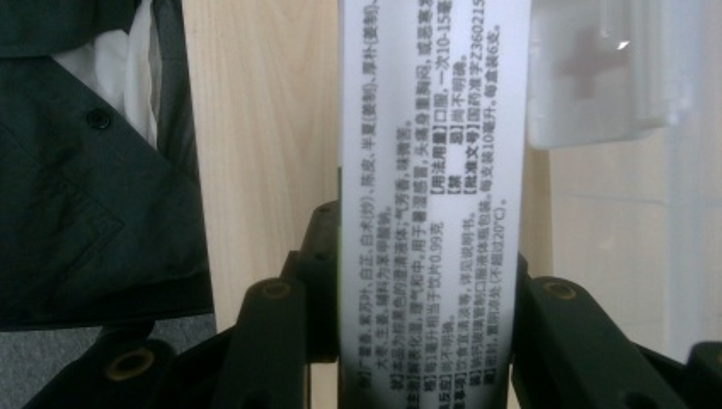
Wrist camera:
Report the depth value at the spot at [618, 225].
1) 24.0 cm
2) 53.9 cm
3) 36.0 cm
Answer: 1
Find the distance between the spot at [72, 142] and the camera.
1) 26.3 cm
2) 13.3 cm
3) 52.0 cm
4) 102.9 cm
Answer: 1
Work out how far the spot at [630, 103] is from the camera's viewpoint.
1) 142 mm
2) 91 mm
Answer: 1
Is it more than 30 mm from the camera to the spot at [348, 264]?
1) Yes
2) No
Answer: 1
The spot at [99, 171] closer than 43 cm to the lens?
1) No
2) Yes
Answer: 2
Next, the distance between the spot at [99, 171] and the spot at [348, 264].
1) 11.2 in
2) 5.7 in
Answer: 1
